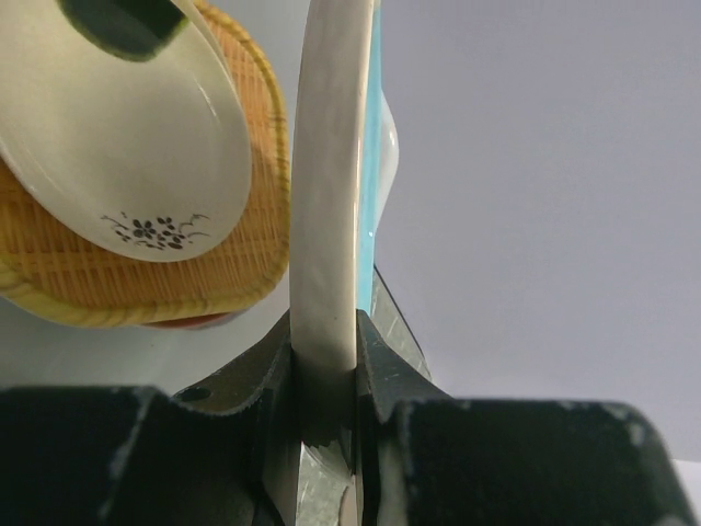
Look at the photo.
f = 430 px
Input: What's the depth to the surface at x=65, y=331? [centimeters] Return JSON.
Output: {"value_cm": 25.8}
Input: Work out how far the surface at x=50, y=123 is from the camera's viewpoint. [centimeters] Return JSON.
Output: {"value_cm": 17.6}
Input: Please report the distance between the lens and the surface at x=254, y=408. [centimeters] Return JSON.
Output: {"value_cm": 6.4}
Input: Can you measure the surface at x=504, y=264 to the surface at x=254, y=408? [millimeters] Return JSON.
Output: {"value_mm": 587}
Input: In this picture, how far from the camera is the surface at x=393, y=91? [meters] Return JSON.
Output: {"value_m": 0.452}
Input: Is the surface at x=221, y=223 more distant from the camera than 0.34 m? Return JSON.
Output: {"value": false}
